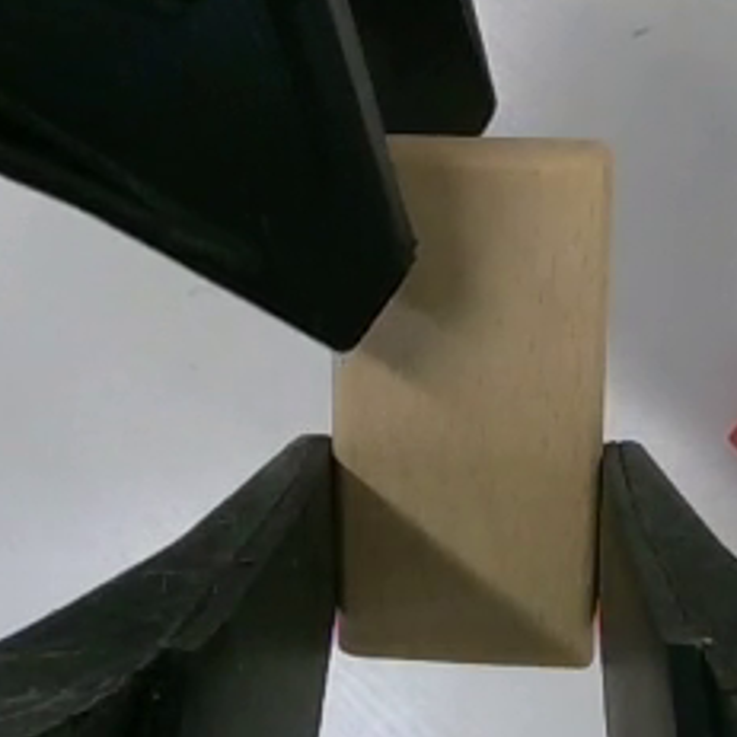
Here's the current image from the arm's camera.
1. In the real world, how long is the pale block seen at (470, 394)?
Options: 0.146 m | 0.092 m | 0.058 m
0.058 m
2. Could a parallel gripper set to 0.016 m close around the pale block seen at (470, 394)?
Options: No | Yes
No
